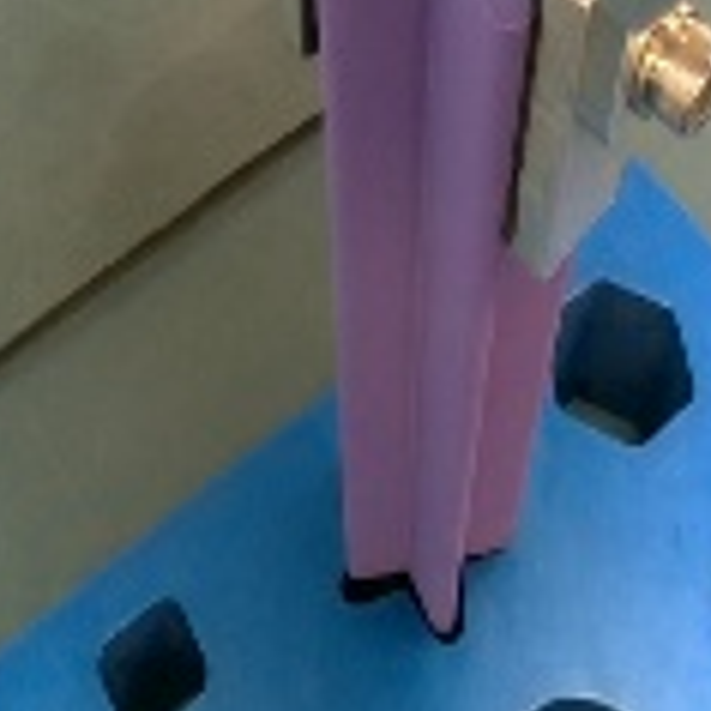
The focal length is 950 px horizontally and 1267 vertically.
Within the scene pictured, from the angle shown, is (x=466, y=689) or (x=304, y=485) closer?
(x=466, y=689)

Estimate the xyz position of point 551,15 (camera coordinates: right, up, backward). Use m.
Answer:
(0.023, 0.031, -0.111)

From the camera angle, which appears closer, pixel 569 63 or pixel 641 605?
pixel 569 63

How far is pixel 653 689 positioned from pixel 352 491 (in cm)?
8.5

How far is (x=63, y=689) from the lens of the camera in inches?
9.10

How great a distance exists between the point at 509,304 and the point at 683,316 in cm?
12.9

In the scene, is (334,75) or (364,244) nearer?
(334,75)

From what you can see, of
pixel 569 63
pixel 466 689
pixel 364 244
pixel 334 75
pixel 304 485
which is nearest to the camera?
pixel 569 63

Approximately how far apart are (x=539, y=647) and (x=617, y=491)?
0.040 m

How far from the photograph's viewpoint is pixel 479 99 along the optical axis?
0.404 ft

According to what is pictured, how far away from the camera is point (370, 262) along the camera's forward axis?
0.156m

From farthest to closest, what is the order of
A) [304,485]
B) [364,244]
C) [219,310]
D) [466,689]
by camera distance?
[219,310] > [304,485] > [466,689] > [364,244]

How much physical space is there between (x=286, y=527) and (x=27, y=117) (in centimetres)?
15.6

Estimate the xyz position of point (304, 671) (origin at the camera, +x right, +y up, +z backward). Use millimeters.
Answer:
(-12, -57, -231)

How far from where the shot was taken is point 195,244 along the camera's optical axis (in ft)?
1.165

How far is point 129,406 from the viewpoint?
0.325 meters

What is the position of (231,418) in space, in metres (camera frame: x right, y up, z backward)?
(-0.041, -0.016, -0.321)

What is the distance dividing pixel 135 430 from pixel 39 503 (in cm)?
3.5

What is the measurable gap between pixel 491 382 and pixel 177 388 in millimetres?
172

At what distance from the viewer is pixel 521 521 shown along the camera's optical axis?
24.5cm

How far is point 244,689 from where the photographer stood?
0.230 meters

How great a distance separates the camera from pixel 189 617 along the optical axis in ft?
0.782

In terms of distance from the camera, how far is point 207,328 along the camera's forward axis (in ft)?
1.107
